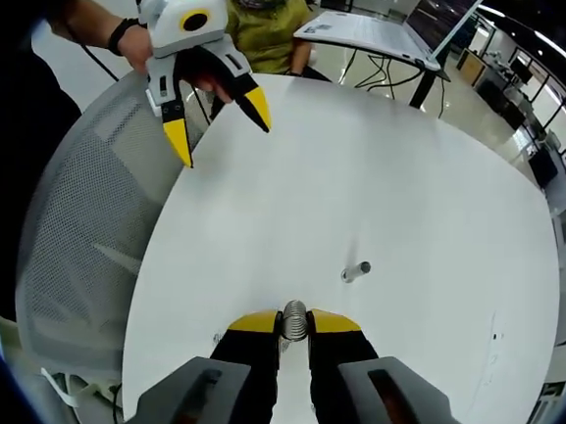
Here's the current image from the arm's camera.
| range to the spot at column 293, row 102 | 36.6cm |
| camera depth of the spot at column 173, row 132 | 15.8cm |
| depth to the spot at column 292, row 310 | 11.8cm |
| how much farther the spot at column 221, row 118 is than the spot at column 186, row 234 | 9.5cm |
| the spot at column 138, row 266 z-depth | 31.8cm |
| range to the spot at column 429, row 123 | 36.3cm |
| the spot at column 138, row 266 → the spot at column 186, row 234 length | 18.0cm |
